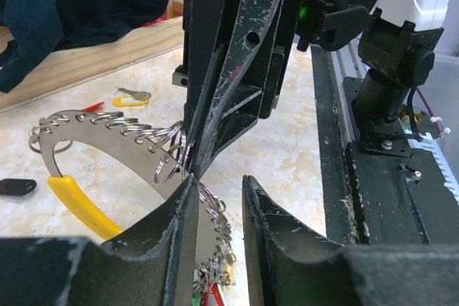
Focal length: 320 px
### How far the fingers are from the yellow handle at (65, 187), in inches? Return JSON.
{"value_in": 3.9}

